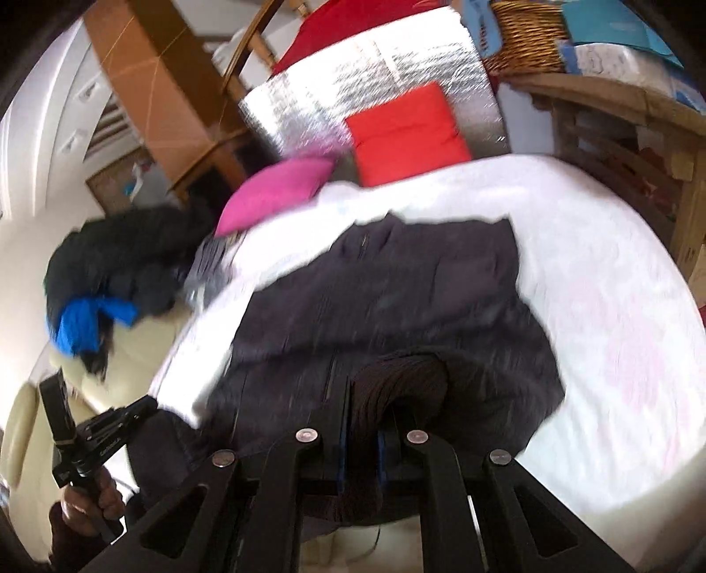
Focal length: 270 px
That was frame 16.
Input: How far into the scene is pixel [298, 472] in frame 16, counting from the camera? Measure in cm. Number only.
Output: 6.4
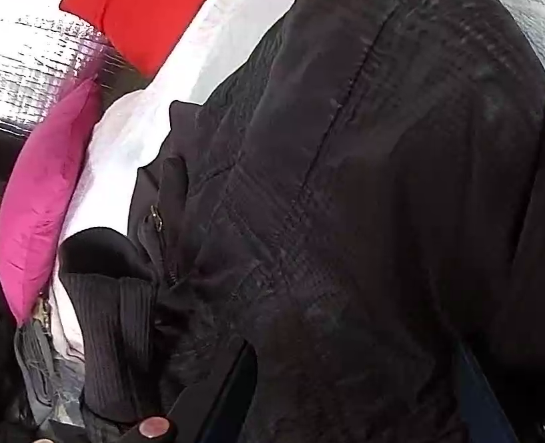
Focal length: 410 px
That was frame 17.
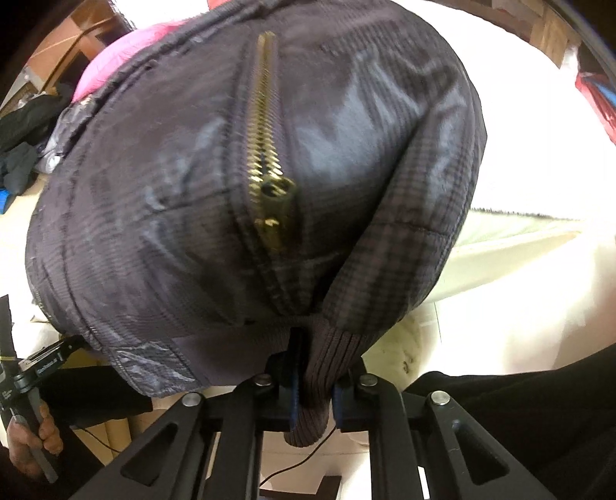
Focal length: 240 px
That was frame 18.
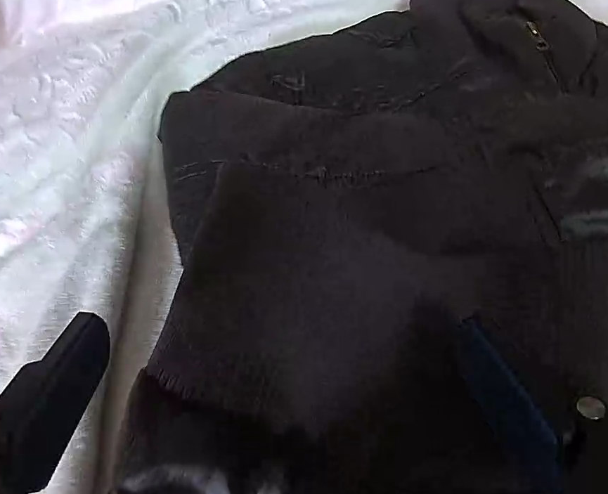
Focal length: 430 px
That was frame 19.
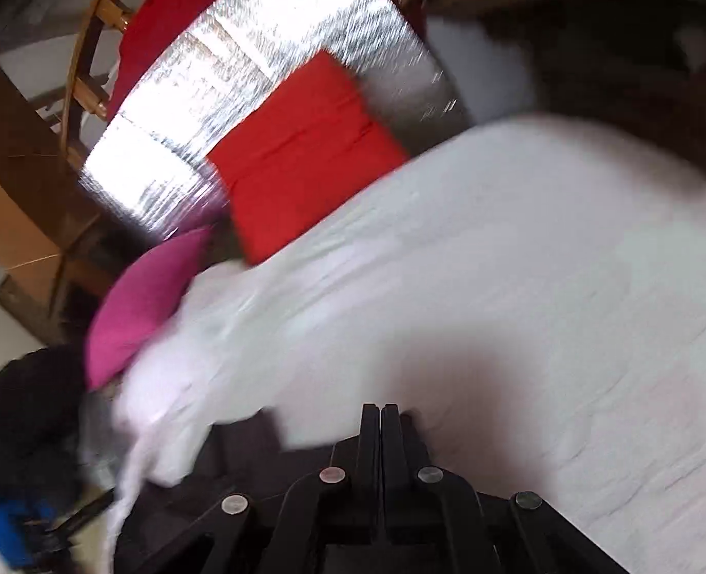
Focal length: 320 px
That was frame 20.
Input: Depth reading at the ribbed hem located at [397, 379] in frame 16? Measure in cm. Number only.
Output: 10.5
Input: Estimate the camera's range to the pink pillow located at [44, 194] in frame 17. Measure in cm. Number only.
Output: 56.2
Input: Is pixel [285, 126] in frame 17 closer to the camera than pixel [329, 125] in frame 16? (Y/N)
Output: Y.
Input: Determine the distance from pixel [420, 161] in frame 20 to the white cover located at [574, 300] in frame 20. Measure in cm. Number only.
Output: 36.9
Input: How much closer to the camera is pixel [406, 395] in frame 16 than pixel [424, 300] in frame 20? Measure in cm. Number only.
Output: 15.8
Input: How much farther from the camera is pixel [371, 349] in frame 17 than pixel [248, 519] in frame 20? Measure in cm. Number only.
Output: 7.7
